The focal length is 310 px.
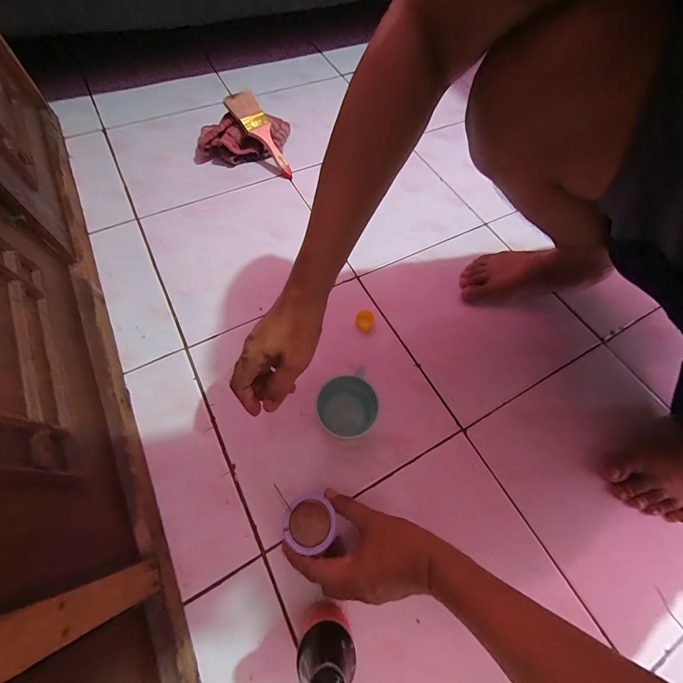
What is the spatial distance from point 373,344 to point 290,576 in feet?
1.034

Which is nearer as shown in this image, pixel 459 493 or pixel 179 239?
pixel 459 493

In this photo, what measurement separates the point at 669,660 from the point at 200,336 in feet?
2.283

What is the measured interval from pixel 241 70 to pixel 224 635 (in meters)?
1.185

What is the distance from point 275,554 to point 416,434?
227 millimetres

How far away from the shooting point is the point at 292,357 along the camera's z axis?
297 mm

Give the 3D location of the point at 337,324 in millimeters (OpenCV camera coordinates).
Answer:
(-6, -28, 494)

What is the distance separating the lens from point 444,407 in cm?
45.3

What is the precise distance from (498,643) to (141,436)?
43.1cm

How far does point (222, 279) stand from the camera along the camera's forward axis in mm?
526

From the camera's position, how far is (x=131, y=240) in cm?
56.9

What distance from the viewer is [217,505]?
0.384 meters

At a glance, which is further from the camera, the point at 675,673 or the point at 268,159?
the point at 268,159

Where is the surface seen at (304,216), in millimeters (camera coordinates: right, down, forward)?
(-72, -242, 602)

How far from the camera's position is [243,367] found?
1.007 feet

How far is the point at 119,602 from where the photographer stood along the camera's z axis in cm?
25.7

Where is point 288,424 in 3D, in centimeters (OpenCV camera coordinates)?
(-7.3, 11.5, 43.0)

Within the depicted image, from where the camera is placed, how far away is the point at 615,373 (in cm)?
51.4

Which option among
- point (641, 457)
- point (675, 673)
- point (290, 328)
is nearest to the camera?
point (290, 328)

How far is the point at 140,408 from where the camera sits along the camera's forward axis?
1.421 ft

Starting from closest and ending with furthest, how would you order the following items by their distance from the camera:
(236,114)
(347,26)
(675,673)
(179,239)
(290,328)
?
(290,328)
(675,673)
(179,239)
(236,114)
(347,26)

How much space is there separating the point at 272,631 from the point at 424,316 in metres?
0.454

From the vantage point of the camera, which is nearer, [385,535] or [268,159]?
[385,535]
